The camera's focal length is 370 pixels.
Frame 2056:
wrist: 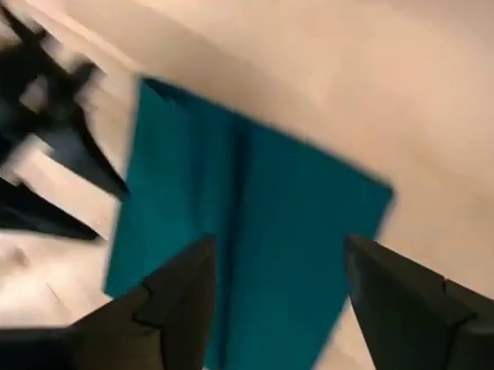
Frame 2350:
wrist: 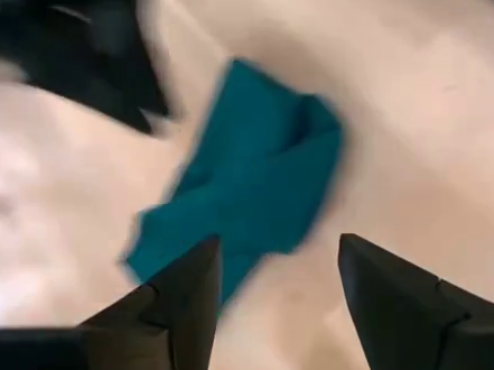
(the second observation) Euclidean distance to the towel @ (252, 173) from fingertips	8 in
